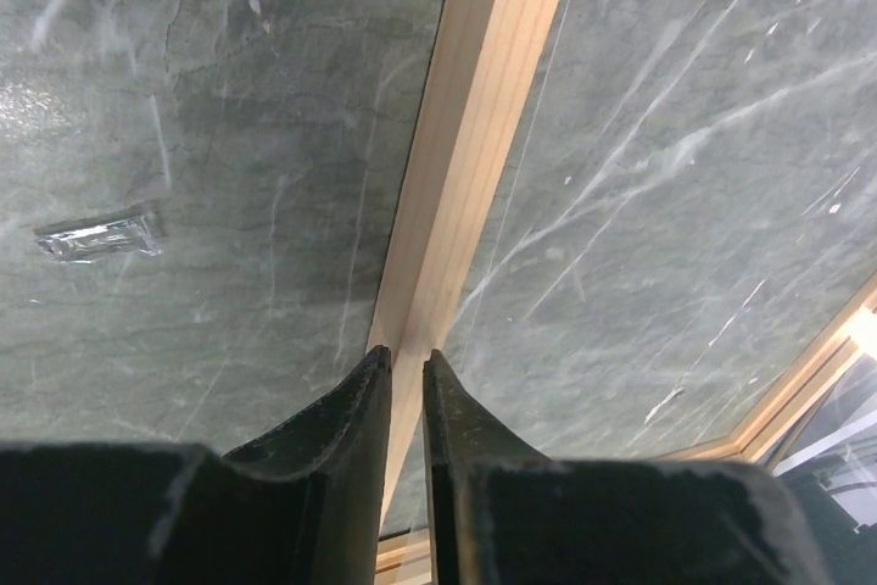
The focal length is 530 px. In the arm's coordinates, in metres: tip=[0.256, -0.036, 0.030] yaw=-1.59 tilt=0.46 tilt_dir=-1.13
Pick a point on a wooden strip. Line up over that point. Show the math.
Wooden strip: at (492, 33)
Going straight down, the gripper lands at: (386, 320)
Error right in the image ≈ 0.024 m
Error up in the image ≈ 0.080 m
Image right, in the arm's axes = (cos(yaw), sin(yaw)) = (cos(-1.59), sin(-1.59)) = (-0.019, -1.000)
Image up, in the arm's axes = (-sin(yaw), cos(yaw)) = (1.000, -0.019)
Move = error right * image right + error up * image up = 0.024 * (-0.019, -1.000) + 0.080 * (1.000, -0.019) = (0.080, -0.026) m
Target = tip + move = (0.256, -0.036) + (0.080, -0.026) = (0.336, -0.062) m
Distance to move = sqrt(0.080^2 + (-0.026)^2) = 0.084 m
Lined up already (within 0.02 m)? 0.084 >= 0.02, so no
